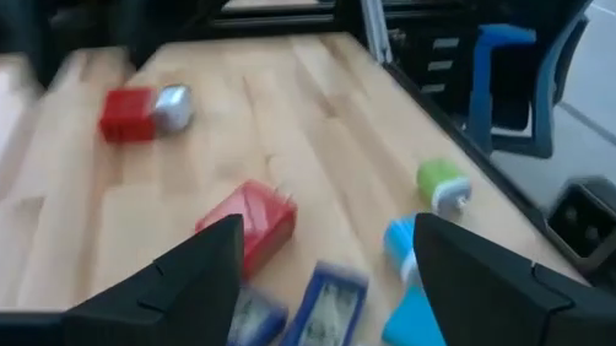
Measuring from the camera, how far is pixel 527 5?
838mm

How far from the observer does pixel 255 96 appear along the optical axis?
0.43 meters

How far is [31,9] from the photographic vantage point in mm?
189

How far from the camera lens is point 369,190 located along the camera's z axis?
33.1 centimetres

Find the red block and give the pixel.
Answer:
(250, 223)

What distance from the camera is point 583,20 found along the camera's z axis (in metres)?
1.02

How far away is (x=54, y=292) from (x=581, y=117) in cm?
236.1

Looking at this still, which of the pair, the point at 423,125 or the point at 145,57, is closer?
the point at 145,57

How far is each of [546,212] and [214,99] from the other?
1.060 ft

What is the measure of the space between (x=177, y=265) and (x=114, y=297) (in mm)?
13

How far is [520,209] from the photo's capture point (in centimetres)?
32.4

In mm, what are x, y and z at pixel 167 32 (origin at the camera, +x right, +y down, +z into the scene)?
(-77, -77, 212)

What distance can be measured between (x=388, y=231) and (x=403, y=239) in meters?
0.01

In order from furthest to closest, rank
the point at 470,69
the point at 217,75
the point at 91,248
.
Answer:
1. the point at 470,69
2. the point at 217,75
3. the point at 91,248

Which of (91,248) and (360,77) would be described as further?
(360,77)

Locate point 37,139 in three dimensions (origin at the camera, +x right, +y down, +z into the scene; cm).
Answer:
(-24.6, -3.1, 35.1)

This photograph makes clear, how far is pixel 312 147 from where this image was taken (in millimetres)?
370

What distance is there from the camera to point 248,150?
360mm
